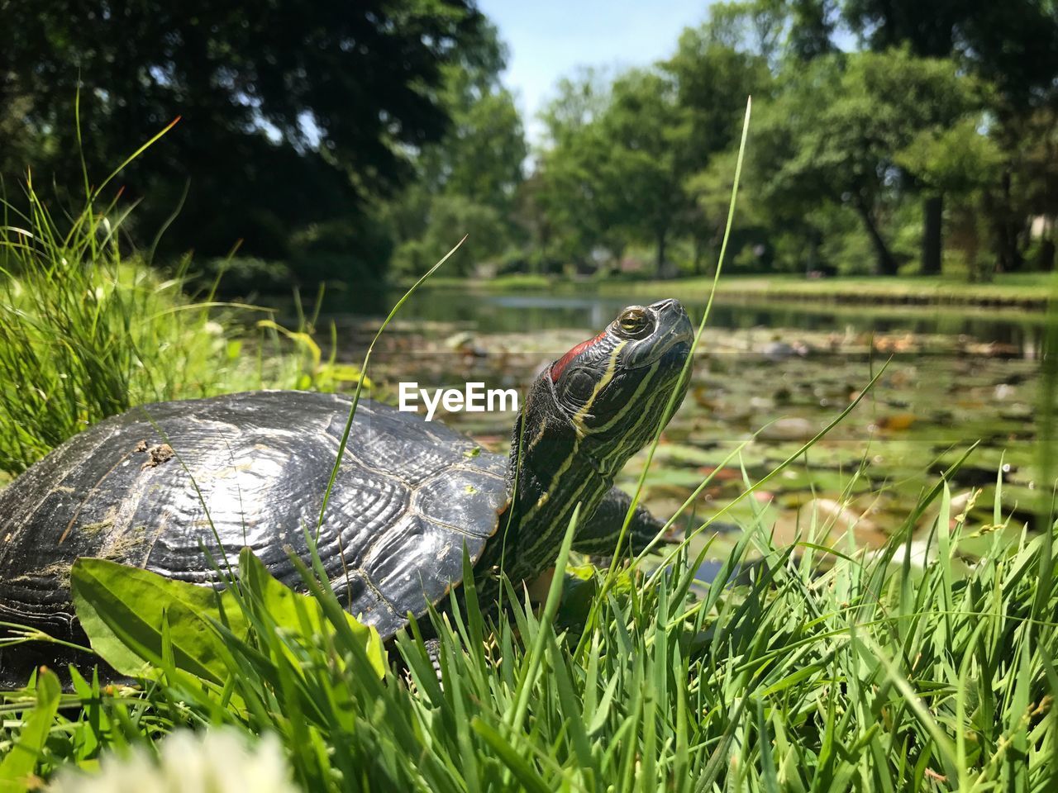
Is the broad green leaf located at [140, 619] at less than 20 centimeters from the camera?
No.

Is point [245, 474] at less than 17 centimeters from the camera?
No.

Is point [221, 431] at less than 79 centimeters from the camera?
Yes.

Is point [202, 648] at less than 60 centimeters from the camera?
Yes.

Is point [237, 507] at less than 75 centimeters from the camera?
Yes.

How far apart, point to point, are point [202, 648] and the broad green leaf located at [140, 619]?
0.9 inches.

